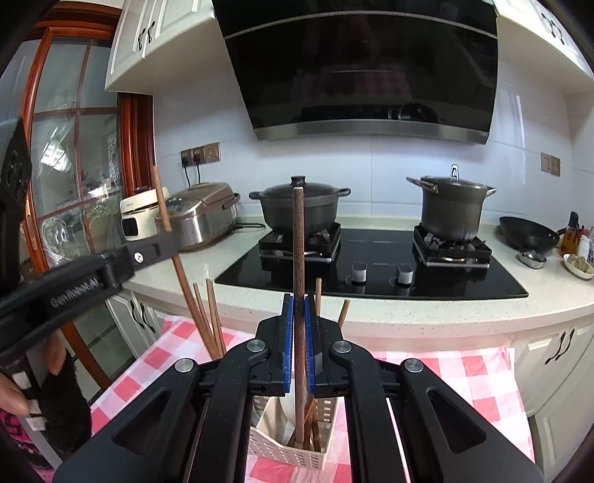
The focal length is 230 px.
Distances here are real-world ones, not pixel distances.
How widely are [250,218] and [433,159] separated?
2.755 feet

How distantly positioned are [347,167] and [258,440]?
2.923 feet

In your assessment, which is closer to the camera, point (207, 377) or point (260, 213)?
point (207, 377)

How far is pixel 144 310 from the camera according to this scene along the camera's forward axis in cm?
63.8

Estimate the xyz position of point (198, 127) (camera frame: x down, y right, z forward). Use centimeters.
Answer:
(-59.2, -50.2, 95.8)

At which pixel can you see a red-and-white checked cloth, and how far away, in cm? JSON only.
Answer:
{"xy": [464, 379], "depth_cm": 29.1}

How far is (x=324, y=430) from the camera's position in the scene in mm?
205

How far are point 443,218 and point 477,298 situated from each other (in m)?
0.227

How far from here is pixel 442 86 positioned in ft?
1.603

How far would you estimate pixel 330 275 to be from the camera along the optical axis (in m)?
0.537

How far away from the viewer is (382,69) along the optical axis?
516 mm

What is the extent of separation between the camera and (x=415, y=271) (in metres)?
0.519

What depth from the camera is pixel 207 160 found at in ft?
3.293

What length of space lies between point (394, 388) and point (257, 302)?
1.380 feet

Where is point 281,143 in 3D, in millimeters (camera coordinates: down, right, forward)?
(-429, -69, 894)

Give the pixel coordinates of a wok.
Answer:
(527, 232)

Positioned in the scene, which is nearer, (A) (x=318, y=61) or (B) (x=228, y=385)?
(B) (x=228, y=385)

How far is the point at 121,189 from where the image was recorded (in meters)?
1.024

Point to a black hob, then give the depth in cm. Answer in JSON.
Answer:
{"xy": [371, 275], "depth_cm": 52.3}

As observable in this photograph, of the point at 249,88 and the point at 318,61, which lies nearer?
the point at 318,61
